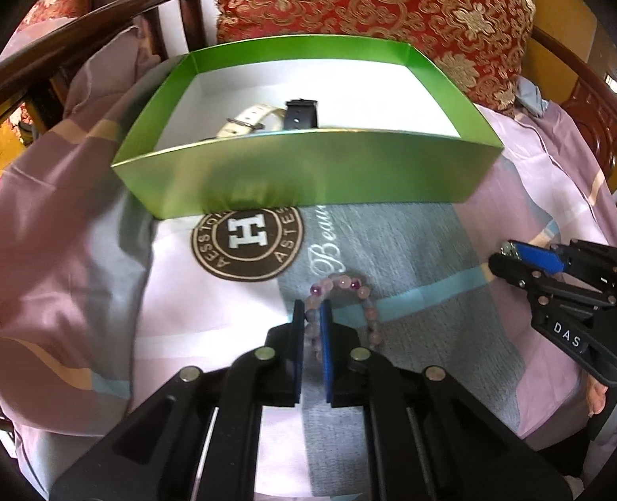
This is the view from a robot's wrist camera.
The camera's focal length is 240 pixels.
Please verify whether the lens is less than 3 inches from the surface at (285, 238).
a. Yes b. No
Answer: b
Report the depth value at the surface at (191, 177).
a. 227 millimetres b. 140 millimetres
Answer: b
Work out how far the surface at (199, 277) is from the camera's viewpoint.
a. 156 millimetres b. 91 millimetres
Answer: a
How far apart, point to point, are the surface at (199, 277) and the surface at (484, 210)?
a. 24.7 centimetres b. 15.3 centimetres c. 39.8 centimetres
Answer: a
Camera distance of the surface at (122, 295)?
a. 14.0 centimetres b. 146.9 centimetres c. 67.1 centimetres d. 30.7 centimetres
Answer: a
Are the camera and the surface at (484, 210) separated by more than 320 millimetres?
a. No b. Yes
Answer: a
